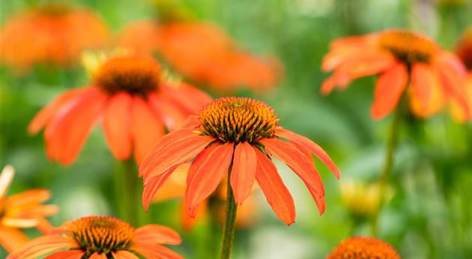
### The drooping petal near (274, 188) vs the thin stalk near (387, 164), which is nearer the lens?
The drooping petal.

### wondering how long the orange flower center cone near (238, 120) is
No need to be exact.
3 centimetres.

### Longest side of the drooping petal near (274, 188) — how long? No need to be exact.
3 centimetres.

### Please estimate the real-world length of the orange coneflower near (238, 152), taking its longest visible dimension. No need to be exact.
7 centimetres.

